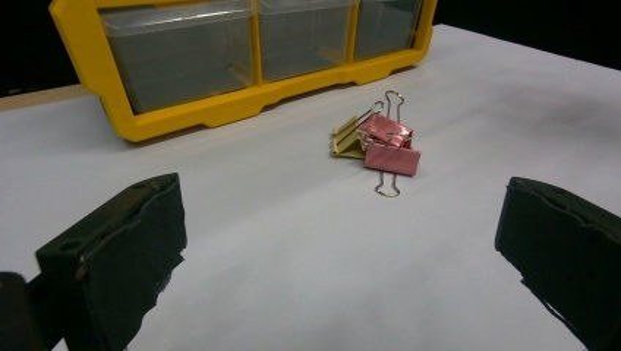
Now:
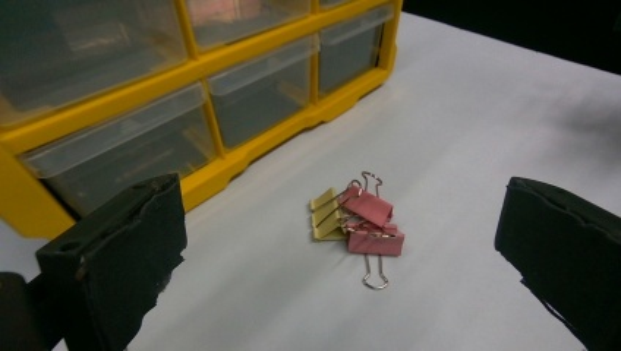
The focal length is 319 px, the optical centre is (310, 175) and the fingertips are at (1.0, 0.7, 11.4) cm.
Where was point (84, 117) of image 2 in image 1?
out of view
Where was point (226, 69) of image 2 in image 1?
out of view
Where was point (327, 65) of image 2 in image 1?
[365, 32]
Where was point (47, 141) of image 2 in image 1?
[122, 5]
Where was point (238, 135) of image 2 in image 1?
[276, 71]
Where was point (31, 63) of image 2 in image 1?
out of view
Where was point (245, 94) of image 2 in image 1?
[288, 28]
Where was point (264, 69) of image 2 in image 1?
[308, 2]
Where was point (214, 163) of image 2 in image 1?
[251, 88]
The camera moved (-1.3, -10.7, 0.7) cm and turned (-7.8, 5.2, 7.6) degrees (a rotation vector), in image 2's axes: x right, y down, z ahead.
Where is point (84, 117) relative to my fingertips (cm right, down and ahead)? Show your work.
In image 1: out of view, so can't triangulate
Estimated depth: about 18.8 cm
Right of the camera: about -13.5 cm
Down from the camera: about -3.5 cm
Offset = (right, down, depth) - fingertips = (-13.5, -3.5, 18.8) - (1.0, 0.7, 11.4) = (-14.5, -4.2, 7.4) cm
Between the fingers? no
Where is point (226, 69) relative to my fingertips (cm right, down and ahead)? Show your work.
In image 1: out of view, so can't triangulate
Estimated depth: about 24.1 cm
Right of the camera = (x - centre x) * depth / focal length = (226 - 310) * 24.1 / 319 = -6.3 cm
Down from the camera = (y - centre y) * depth / focal length = (69 - 175) * 24.1 / 319 = -8.0 cm
Offset = (right, down, depth) - fingertips = (-6.3, -8.0, 24.1) - (1.0, 0.7, 11.4) = (-7.3, -8.7, 12.7) cm
Between the fingers? no
